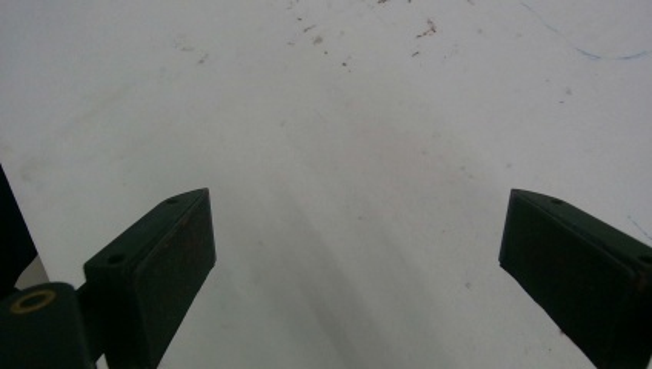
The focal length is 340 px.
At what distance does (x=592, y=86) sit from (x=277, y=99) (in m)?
0.176

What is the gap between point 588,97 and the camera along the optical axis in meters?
0.183

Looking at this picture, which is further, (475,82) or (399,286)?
(475,82)

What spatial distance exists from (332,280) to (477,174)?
0.300ft

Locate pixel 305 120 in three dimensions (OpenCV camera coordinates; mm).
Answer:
(-11, -35, 183)

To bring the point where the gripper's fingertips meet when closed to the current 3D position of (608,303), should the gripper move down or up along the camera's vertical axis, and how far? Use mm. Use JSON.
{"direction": "down", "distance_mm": 17}

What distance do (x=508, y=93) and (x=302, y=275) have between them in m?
0.149

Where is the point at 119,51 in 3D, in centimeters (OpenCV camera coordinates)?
(-12.4, -8.0, 19.9)

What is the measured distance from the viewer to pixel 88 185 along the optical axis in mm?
176

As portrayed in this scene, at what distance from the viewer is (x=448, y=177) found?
172 mm

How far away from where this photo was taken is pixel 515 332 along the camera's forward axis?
15.1 centimetres

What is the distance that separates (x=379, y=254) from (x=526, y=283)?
0.078m

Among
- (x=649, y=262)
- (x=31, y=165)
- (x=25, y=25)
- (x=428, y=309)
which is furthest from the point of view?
(x=25, y=25)

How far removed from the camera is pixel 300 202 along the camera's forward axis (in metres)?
0.170

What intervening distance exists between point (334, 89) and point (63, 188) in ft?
0.506

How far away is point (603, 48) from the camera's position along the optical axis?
19.1 centimetres

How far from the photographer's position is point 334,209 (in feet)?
0.553

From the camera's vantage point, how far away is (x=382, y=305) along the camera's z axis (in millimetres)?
155

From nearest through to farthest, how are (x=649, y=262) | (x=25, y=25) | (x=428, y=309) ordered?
(x=649, y=262) → (x=428, y=309) → (x=25, y=25)

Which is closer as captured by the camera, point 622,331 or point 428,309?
point 622,331

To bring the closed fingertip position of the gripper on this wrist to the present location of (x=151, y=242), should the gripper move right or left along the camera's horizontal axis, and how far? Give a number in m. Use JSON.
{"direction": "left", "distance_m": 0.044}

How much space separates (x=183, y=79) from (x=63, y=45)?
0.266 ft

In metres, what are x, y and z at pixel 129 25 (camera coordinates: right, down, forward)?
(-0.120, -0.098, 0.204)

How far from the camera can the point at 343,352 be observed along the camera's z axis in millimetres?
150

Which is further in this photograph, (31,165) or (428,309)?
(31,165)

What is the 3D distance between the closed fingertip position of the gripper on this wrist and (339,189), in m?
0.059

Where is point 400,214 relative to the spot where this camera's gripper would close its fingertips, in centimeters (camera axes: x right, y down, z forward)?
(2.9, 0.9, 5.5)
